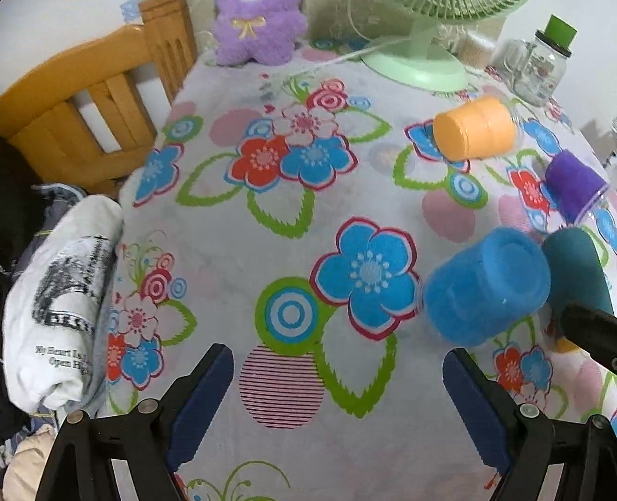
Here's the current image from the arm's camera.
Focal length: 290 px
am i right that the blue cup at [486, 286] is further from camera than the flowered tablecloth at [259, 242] No
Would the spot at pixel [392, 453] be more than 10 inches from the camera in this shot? No
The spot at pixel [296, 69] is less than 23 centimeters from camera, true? No
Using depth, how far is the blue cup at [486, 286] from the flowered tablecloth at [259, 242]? Approximately 17 centimeters
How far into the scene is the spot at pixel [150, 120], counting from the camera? Approximately 51 centimeters
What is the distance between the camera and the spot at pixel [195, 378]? Approximately 9 centimeters
